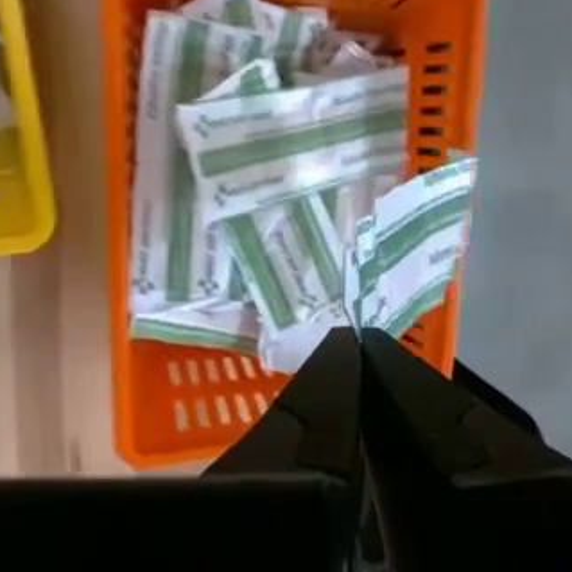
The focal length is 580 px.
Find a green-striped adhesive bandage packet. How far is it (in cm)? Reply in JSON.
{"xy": [284, 144], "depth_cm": 17.7}
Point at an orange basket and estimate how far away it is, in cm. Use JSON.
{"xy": [196, 393], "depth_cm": 20.5}
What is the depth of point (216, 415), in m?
0.197
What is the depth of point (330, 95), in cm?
18.3
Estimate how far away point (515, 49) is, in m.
1.158
